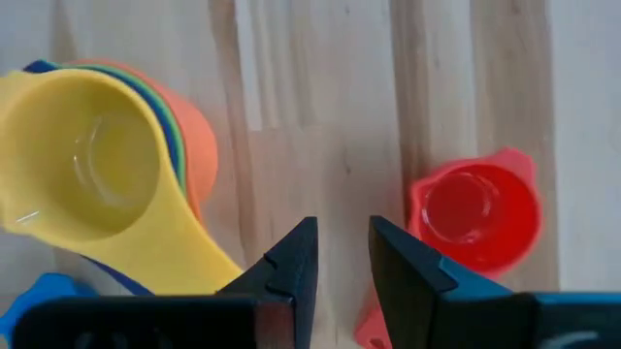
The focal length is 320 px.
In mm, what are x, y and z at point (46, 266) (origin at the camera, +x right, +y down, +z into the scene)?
(-173, 58, 199)

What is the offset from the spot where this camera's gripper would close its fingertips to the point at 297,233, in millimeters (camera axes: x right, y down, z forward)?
(-16, -2, -19)

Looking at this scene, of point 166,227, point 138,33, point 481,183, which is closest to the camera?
point 166,227

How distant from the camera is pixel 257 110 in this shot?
0.608 ft

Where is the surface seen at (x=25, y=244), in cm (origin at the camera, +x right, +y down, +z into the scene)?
(-18.5, 4.4, 19.9)

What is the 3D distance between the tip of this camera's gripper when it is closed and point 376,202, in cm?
8.0

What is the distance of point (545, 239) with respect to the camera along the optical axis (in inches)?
7.16

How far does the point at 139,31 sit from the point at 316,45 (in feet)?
0.349

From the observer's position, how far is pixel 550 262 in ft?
0.599

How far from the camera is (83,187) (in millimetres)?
148

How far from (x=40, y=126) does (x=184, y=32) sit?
92 millimetres

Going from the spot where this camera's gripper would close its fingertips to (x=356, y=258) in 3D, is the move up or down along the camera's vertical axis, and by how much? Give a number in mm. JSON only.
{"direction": "down", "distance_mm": 31}

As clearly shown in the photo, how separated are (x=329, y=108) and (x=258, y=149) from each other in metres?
0.048

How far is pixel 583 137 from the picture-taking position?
17.6 centimetres

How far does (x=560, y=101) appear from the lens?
0.176 meters

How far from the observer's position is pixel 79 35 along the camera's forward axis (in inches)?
7.40

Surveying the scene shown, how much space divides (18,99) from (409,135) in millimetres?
180

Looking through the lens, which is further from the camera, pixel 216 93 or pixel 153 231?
pixel 216 93

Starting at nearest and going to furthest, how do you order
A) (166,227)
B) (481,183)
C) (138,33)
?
1. (166,227)
2. (481,183)
3. (138,33)

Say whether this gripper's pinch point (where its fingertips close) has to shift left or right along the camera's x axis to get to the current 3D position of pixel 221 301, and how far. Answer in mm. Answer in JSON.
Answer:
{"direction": "left", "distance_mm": 21}

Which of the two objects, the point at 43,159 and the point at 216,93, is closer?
the point at 43,159

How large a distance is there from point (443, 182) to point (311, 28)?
0.374ft

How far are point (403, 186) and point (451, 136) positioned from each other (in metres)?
0.040

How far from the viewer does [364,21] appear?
0.178m

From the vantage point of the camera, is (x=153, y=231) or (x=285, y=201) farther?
(x=285, y=201)

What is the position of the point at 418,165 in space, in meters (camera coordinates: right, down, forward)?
(0.059, -0.006, 0.183)

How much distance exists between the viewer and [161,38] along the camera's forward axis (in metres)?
0.185
